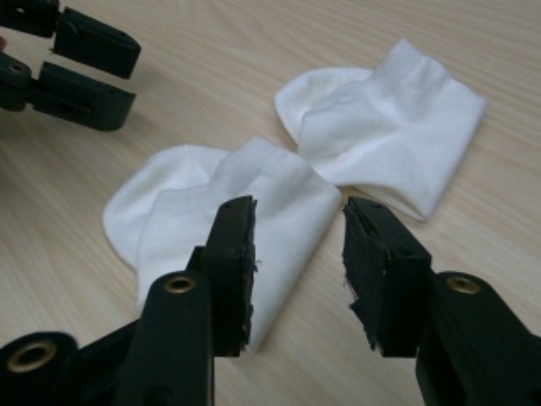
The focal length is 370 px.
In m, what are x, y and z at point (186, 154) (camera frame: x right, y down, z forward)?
(-0.044, -0.025, 0.194)

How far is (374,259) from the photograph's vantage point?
3.03 inches

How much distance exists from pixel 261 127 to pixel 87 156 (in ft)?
0.334

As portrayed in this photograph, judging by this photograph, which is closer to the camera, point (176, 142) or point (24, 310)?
point (24, 310)

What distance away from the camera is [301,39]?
248 mm

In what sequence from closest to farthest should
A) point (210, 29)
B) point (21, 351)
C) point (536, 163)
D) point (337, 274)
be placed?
point (21, 351) < point (337, 274) < point (536, 163) < point (210, 29)

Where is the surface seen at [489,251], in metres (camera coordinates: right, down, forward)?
(0.098, 0.022, 0.165)

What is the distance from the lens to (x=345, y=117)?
17.8cm

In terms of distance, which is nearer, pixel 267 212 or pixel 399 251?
pixel 399 251

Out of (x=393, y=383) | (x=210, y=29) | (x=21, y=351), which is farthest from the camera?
(x=210, y=29)

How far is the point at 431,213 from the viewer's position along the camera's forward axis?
170mm

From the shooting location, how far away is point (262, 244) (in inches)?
6.31

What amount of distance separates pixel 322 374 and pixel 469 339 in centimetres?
10.0

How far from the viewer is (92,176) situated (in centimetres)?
20.3

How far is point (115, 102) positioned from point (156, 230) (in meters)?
0.063

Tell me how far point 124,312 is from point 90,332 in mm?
16

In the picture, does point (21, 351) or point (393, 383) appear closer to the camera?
point (21, 351)

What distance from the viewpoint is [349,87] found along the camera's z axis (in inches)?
7.71

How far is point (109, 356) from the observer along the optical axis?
0.197ft

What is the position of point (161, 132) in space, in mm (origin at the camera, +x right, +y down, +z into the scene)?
(-64, -41, 215)

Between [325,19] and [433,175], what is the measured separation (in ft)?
0.488

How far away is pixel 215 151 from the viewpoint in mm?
199

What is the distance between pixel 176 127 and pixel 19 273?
0.362 ft
